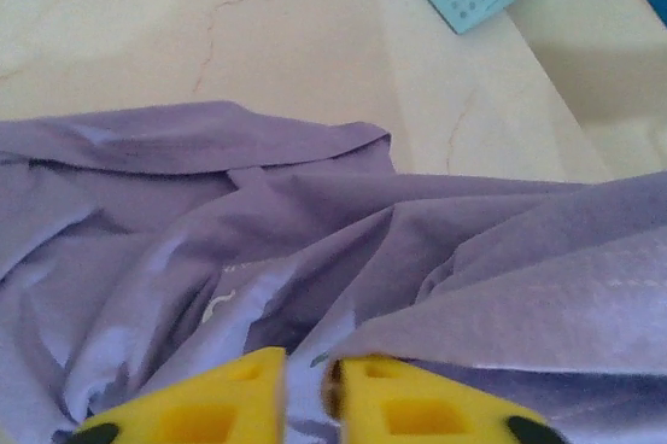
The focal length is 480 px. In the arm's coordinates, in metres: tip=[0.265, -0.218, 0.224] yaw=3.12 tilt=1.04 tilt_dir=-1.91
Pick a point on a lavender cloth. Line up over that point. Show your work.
Lavender cloth: pixel (128, 250)
Where the gripper would land: (130, 428)
Gap right in the image ≈ -0.021 m
Gap up in the image ≈ 0.088 m
Image right, in the arm's axes = (cos(yaw), sin(yaw)) = (cos(3.12), sin(3.12)) = (-1.000, 0.022)
Image up, in the arm's axes = (-sin(yaw), cos(yaw)) = (-0.022, -1.000)
Move = gap right · image right + gap up · image up = -0.021 · (-1.000, 0.022) + 0.088 · (-0.022, -1.000) = (0.019, -0.088) m
Target = tip + move = (0.265, -0.218) + (0.019, -0.088) = (0.284, -0.306) m
Length of the move = √(0.019² + (-0.088)²) = 0.090 m
Lined up before moving (within 0.02 m)? 0.090 ≥ 0.02, so no
